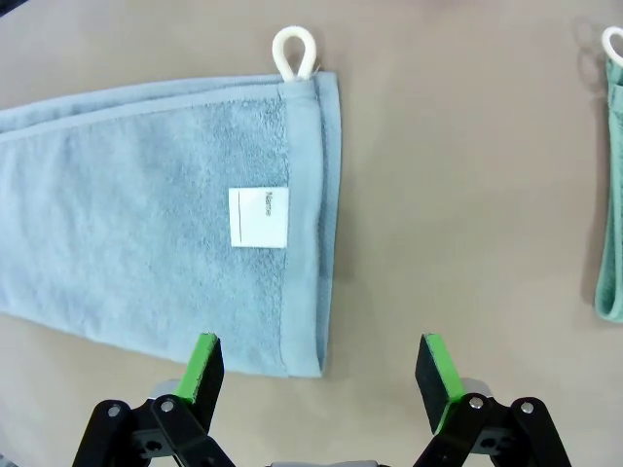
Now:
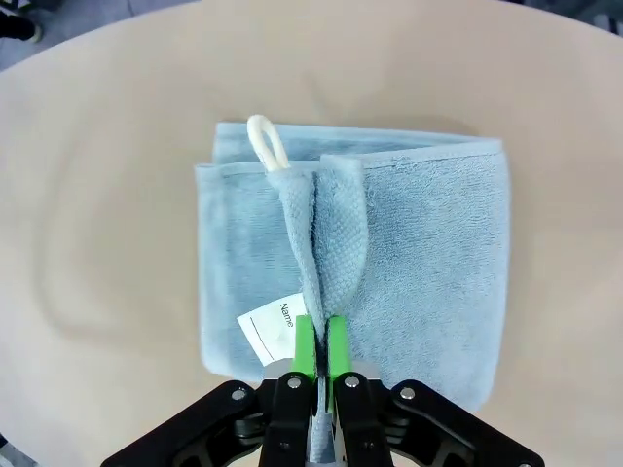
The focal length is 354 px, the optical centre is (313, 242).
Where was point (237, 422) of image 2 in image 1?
on the gripper
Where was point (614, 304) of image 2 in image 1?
[513, 278]
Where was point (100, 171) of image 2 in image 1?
out of view
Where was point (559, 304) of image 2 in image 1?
[418, 272]
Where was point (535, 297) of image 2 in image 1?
[380, 261]
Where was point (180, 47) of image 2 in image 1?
[43, 29]
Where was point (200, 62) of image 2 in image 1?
[53, 40]
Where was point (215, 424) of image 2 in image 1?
on the gripper
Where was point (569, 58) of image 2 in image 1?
out of view
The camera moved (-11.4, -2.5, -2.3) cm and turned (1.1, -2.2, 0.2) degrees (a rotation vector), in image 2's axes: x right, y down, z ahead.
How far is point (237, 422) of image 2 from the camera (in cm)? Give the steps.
Same point in image 1: it moves with the camera, so can't triangulate
Depth by eye ≈ 9.2 cm
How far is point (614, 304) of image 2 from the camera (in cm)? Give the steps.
Same point in image 1: (513, 278)
Lens distortion: too large to triangulate
Depth by eye ≈ 20.3 cm
